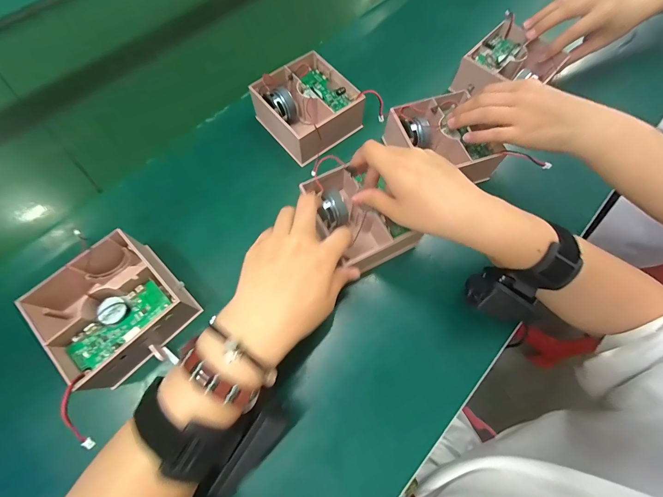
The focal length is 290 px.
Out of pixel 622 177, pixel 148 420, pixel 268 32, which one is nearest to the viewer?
pixel 148 420

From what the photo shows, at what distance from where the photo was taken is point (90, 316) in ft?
0.82

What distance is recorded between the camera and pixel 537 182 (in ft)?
1.18

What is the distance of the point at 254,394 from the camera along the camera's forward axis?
0.618ft

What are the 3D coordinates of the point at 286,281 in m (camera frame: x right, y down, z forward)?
(-0.034, 0.024, 0.217)

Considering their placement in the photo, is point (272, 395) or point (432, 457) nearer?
point (272, 395)

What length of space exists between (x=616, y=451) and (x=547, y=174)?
0.916ft

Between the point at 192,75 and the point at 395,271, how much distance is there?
0.80 m

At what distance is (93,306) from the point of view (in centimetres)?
25.6

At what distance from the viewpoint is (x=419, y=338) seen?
1.121ft

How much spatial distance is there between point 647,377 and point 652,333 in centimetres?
3.7

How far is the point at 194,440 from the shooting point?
17.2 centimetres

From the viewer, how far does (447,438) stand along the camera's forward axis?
0.37 metres

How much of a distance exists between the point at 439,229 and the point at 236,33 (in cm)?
85.3

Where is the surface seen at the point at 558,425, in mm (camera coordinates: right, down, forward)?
(235, 183, 305)

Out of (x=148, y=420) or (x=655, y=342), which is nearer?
(x=148, y=420)

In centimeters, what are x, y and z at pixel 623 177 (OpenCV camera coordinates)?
(27.5, -6.7, 27.8)

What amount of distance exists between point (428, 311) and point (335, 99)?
0.915 ft

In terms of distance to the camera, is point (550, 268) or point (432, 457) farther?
point (432, 457)

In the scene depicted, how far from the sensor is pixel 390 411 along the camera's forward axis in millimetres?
315

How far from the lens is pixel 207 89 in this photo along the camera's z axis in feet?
2.70

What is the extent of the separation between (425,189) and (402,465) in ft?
0.88

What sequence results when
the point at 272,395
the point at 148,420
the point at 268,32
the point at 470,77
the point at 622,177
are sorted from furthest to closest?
the point at 268,32 → the point at 470,77 → the point at 622,177 → the point at 272,395 → the point at 148,420
